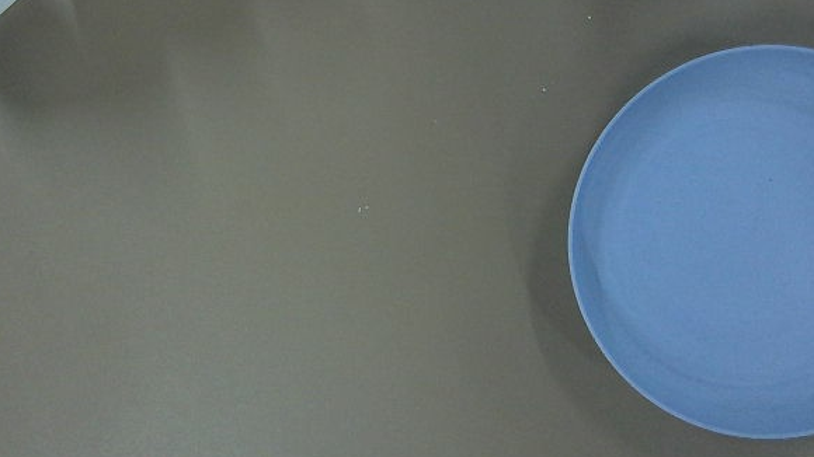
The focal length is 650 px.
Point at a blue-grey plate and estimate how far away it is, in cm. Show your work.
Pixel: (695, 219)
Opposite edges: (693, 62), (693, 422)
Size in the image = 422 - 62 = 360 px
Real size ≈ 21.2 cm
Distance = focal length × real size / size in the image = 650 × 21.2 / 360 = 38.3 cm
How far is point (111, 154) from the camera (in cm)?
42.4
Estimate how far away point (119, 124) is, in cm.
42.4
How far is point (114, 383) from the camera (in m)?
0.425
